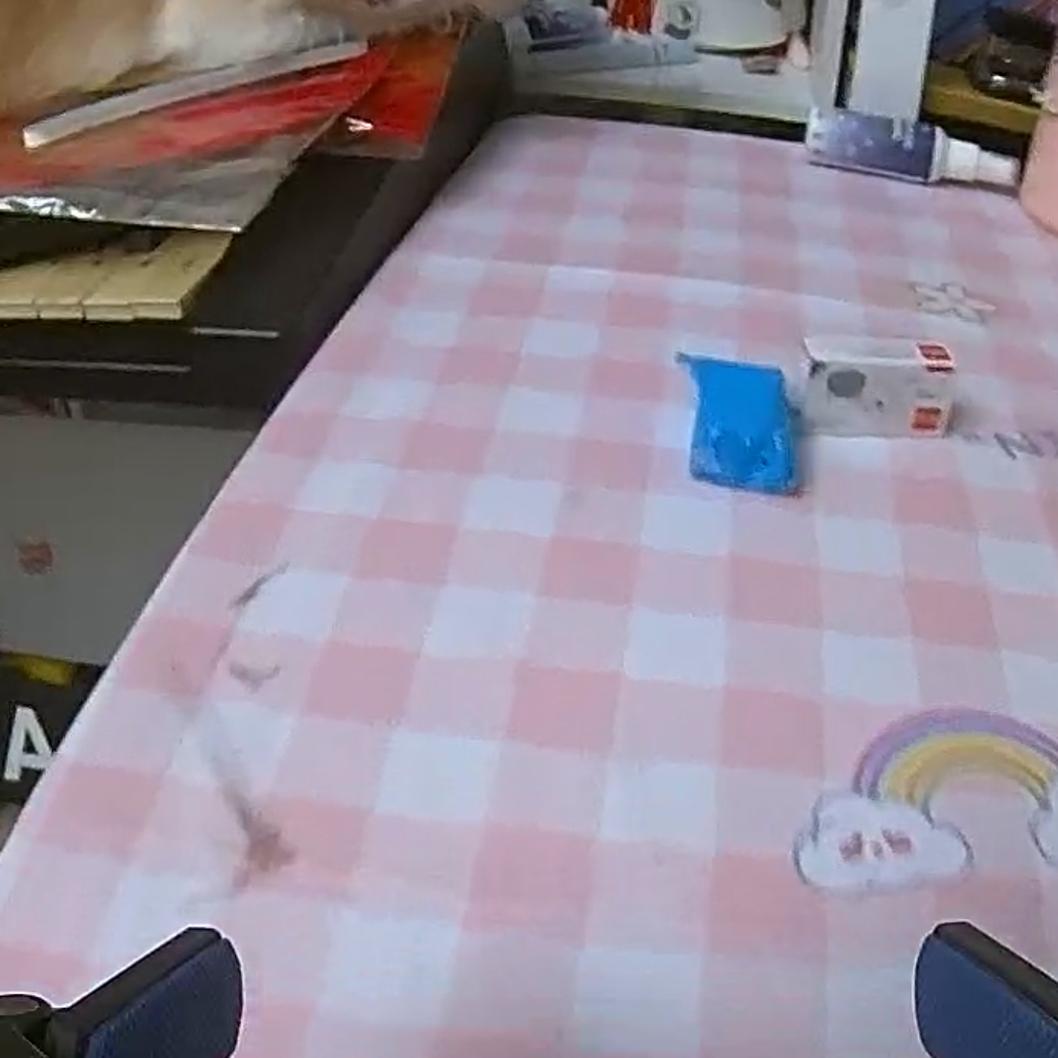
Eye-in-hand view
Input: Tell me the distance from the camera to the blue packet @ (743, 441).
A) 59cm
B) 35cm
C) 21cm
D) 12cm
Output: B)
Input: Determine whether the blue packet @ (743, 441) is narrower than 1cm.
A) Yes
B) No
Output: B)
